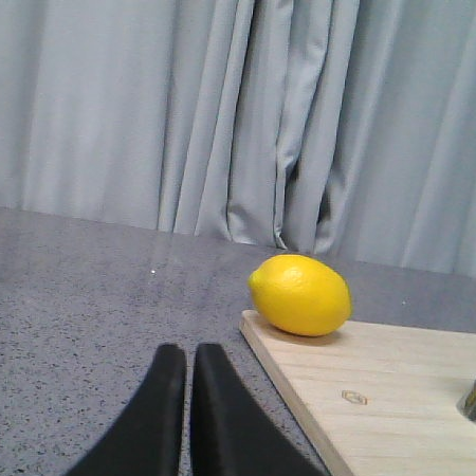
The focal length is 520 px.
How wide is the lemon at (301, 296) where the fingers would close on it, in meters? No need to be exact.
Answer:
0.08 m.
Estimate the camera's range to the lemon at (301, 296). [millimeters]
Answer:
404 mm.
